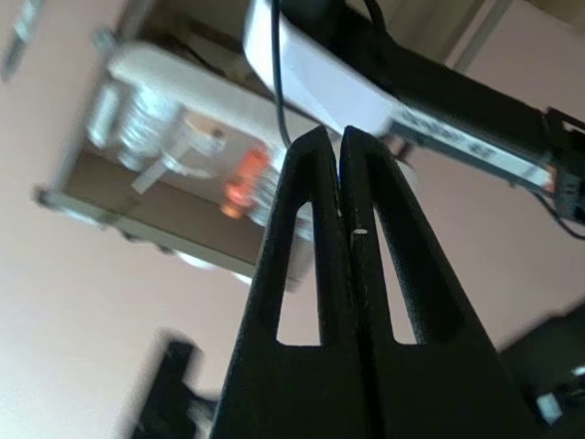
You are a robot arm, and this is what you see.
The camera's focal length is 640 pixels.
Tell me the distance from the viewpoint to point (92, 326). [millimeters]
1584mm.

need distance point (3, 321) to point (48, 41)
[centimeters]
71.4cm.

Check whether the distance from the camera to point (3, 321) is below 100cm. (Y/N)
N.

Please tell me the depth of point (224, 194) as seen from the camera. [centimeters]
127.2cm.

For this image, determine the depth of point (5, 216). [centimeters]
139.3cm.

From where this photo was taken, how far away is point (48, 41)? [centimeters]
119.6cm.

